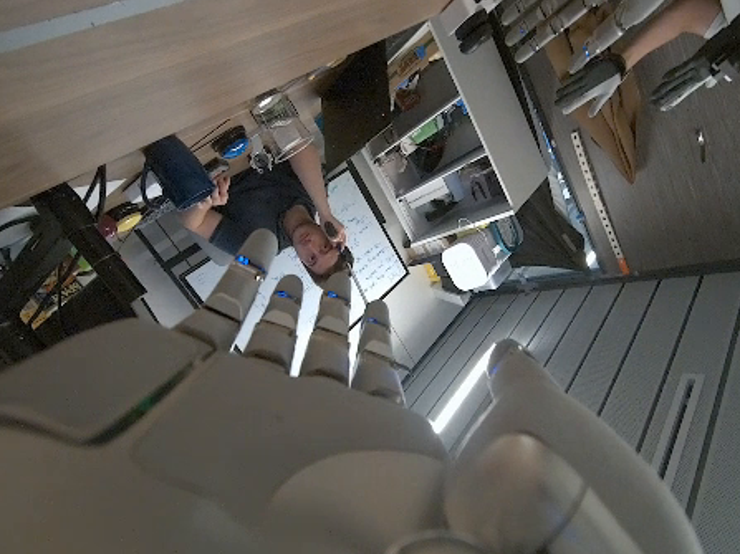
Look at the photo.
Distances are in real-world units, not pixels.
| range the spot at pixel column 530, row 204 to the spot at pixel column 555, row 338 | 81 cm. |
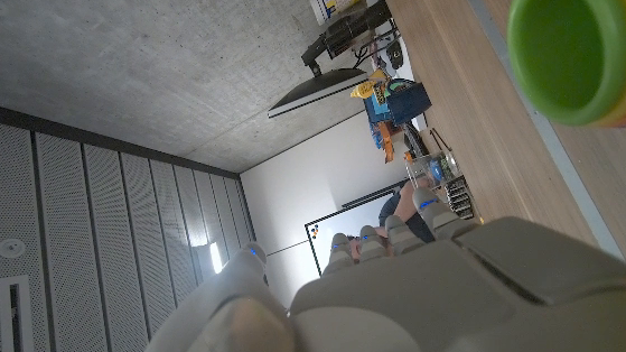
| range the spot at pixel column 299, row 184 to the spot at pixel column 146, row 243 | 136 cm. |
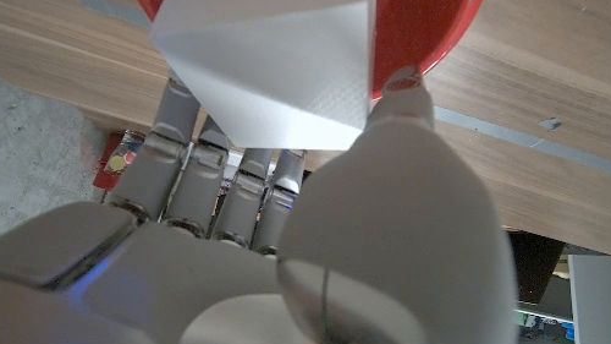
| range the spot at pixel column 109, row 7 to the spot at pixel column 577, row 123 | 42 cm. |
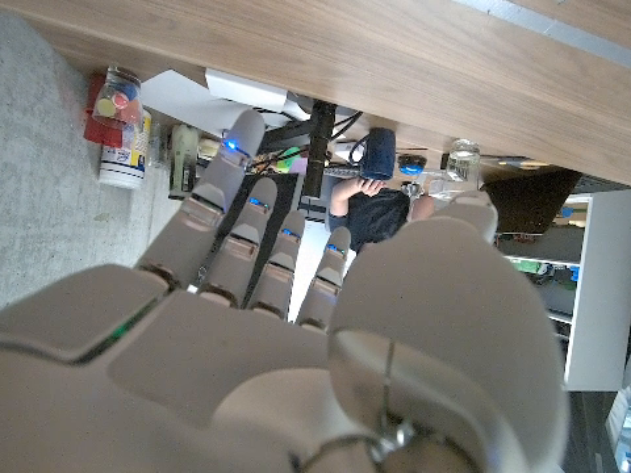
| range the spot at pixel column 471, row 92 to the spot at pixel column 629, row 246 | 193 cm. |
